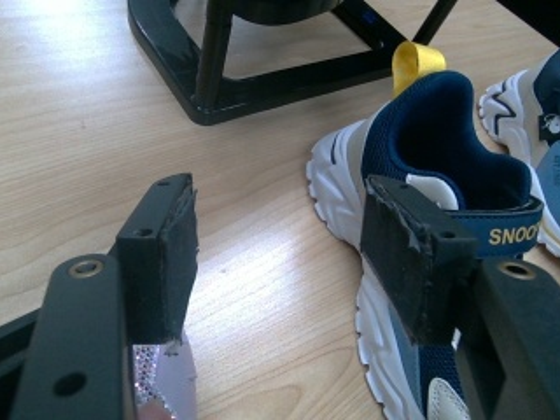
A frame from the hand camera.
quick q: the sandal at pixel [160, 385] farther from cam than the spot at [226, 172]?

No

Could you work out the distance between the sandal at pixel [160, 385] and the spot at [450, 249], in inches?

4.5 in

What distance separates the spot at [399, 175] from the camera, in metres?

0.194 m

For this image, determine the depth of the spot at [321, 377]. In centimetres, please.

20.3 cm

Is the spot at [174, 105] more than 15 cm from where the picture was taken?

Yes

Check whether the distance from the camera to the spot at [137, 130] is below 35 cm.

Yes

